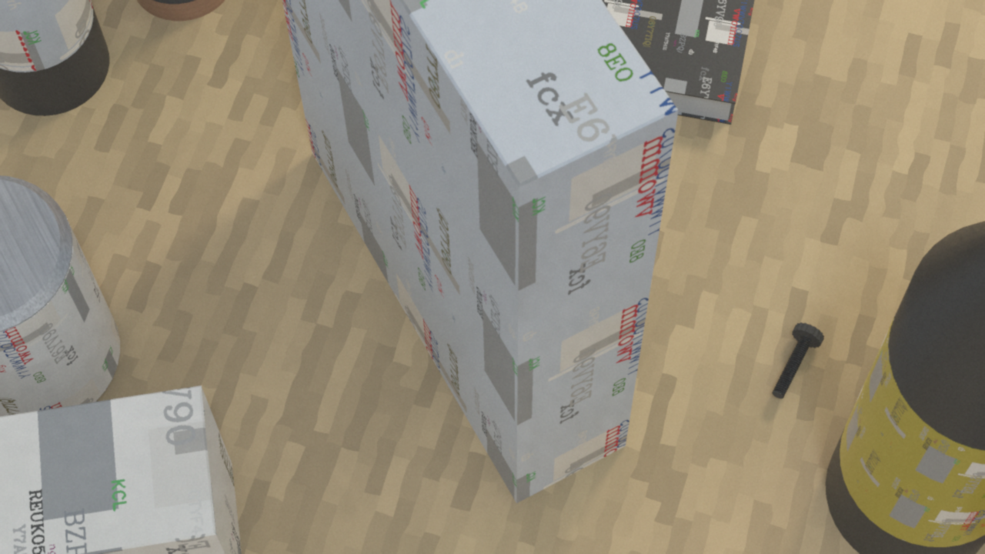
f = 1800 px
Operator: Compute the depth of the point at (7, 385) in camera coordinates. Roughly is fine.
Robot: 0.77 m
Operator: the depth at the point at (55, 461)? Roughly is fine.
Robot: 0.72 m
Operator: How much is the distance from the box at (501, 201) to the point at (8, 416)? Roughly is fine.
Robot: 0.26 m
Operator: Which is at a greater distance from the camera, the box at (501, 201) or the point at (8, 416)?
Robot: the point at (8, 416)
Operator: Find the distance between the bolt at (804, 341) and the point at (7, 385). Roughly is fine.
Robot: 0.35 m
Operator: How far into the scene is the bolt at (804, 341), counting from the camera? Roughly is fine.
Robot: 0.82 m
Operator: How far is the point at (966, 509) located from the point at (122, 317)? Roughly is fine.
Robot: 0.39 m
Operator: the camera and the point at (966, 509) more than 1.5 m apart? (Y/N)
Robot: N
